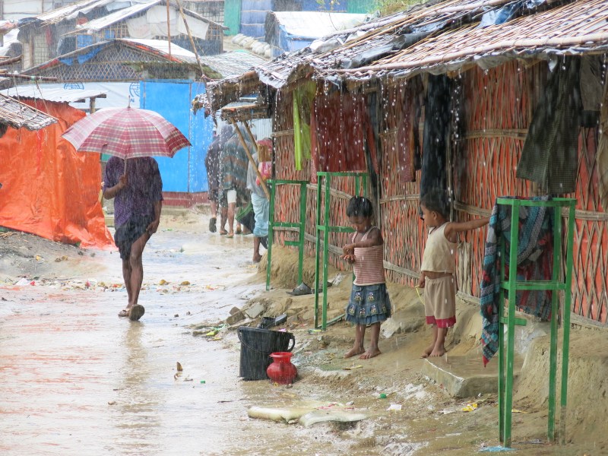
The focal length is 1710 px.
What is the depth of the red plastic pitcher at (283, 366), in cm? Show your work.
Endpoints: (281, 351), (281, 384)
True size ~ 27.5 cm
Apparent size = 384 - 351 = 33 px
Depth = focal length * true size / apparent size = 1710 * 27.5 / 33 = 1425.0 cm
